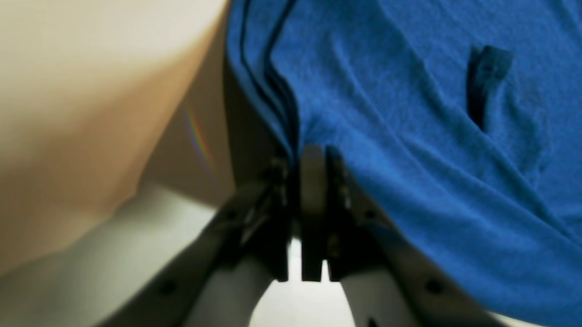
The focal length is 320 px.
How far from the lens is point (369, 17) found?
0.18 m

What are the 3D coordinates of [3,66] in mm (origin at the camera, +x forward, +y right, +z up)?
(116, -100, 33)

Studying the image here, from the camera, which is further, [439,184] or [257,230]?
[439,184]

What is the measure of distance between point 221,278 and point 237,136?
0.09 metres

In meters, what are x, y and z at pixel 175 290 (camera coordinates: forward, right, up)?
(0.061, -0.022, -0.025)

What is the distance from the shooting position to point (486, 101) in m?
0.22

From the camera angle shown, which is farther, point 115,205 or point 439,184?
point 439,184

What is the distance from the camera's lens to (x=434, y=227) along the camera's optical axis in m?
0.19

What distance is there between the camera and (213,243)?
0.07m

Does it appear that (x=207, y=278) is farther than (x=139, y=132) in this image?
No

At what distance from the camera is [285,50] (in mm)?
154

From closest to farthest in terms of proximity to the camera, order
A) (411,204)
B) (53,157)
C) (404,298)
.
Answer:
(404,298) → (53,157) → (411,204)

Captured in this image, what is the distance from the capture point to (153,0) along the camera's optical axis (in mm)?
137

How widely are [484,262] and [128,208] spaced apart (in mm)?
216

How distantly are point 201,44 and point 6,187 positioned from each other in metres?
0.09

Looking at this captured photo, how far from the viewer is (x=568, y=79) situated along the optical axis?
0.888 ft

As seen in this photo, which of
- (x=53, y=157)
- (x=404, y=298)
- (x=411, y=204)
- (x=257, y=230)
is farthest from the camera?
(x=411, y=204)

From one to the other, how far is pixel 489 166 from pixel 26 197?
243 millimetres

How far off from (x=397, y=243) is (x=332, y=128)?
0.09m

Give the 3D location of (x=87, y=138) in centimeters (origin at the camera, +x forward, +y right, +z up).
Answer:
(12.6, -7.8, 0.9)

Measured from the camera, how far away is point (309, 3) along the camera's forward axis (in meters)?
0.16

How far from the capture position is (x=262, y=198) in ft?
0.30

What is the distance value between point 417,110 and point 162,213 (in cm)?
14.8
